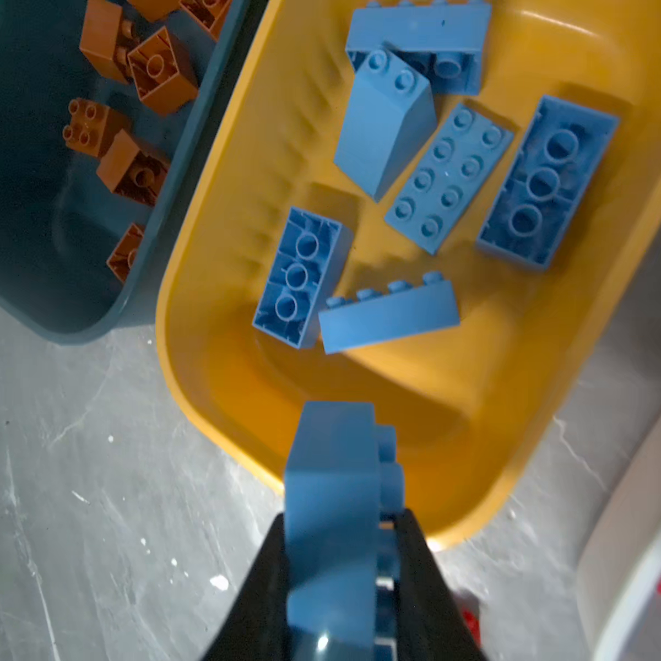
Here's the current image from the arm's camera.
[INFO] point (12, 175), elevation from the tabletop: 4.0 centimetres
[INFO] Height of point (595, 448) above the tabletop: 0.0 centimetres
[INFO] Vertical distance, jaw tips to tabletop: 11.2 centimetres
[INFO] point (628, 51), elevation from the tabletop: 1.7 centimetres
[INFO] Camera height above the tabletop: 20.2 centimetres
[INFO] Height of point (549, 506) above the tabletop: 0.0 centimetres
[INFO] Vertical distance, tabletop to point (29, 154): 3.5 centimetres
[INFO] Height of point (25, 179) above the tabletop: 3.3 centimetres
